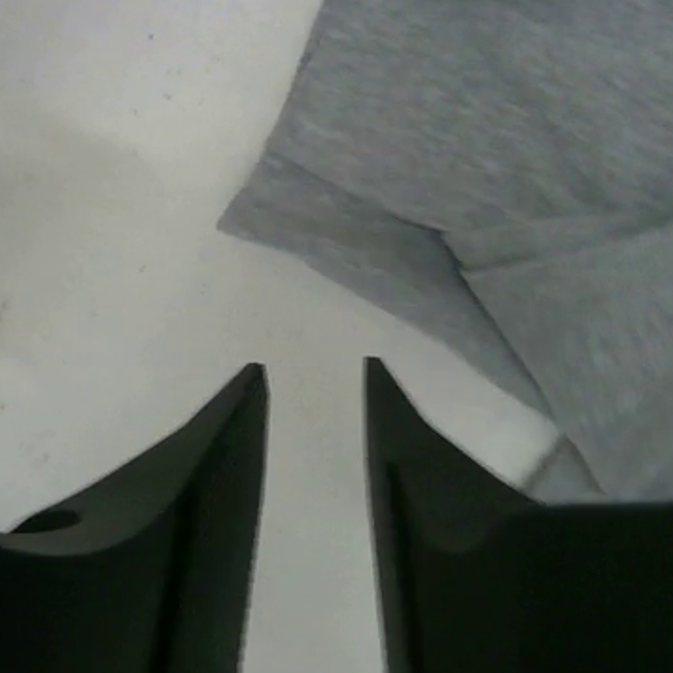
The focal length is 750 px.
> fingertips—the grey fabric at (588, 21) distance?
0.133 metres.
